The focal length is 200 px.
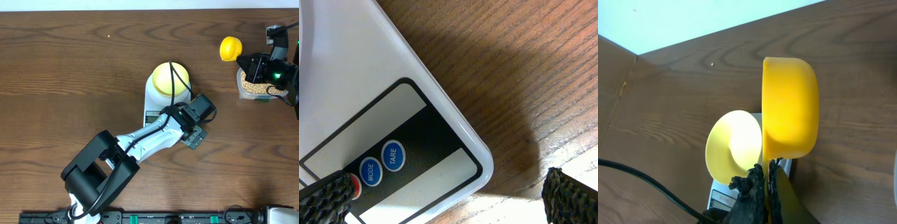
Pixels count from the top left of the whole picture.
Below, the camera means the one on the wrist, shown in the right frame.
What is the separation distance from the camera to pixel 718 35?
23.83 inches

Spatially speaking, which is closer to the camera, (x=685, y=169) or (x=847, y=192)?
(x=847, y=192)

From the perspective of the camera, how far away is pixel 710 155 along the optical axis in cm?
35.4

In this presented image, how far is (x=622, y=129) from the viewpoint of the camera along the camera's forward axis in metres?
0.791

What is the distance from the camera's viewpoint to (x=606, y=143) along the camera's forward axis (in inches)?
33.12

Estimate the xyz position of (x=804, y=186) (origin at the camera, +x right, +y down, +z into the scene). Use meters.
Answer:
(0.091, 0.119, 0.315)

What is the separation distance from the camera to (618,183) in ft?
2.197

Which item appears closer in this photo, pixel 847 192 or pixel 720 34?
pixel 847 192

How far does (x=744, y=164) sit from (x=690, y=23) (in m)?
0.475

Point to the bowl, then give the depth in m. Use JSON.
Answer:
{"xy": [732, 146], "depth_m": 0.368}

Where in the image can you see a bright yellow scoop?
(790, 109)

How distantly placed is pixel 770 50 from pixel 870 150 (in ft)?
0.960

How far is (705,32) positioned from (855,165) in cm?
56.5

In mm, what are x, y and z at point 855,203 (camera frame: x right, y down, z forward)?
(148, 126, 266)

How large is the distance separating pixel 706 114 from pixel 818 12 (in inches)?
13.68

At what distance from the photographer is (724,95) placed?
50.1 centimetres

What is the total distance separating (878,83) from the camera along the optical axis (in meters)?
0.296

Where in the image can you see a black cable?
(637, 173)

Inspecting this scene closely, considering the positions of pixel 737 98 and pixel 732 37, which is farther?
pixel 732 37

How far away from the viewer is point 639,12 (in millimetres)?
626
